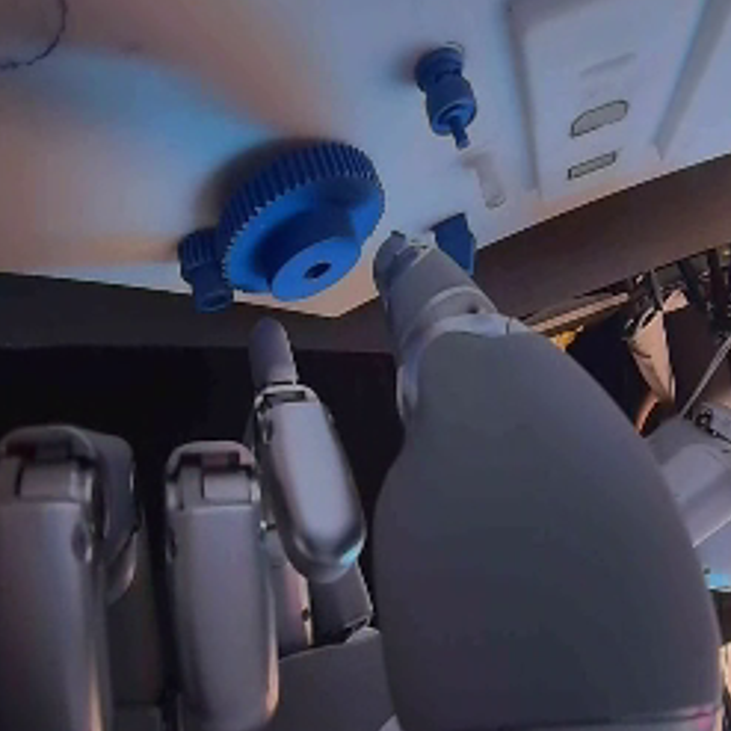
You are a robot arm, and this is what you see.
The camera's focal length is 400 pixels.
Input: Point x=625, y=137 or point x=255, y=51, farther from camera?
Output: Point x=625, y=137.
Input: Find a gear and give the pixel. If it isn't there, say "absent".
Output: x=297, y=223
